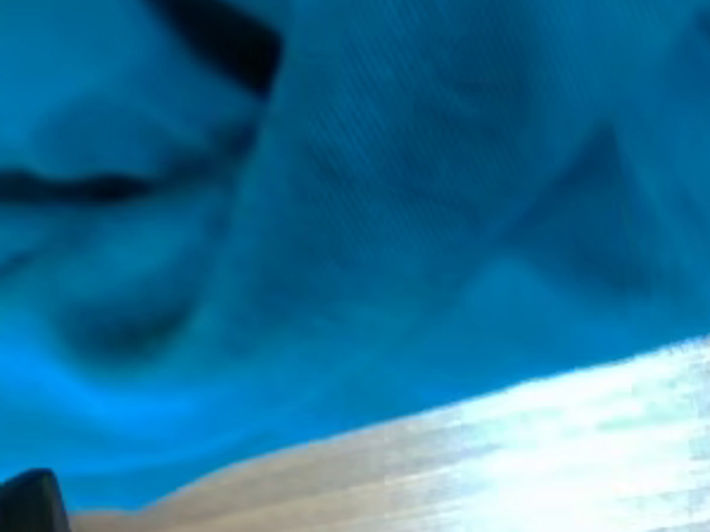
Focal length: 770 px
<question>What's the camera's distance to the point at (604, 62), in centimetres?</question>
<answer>12.7</answer>
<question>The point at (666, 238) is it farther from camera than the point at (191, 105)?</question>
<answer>Nope</answer>
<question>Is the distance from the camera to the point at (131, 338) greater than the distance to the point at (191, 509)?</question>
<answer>Nope</answer>
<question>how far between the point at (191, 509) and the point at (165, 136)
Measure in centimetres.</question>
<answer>17.4</answer>
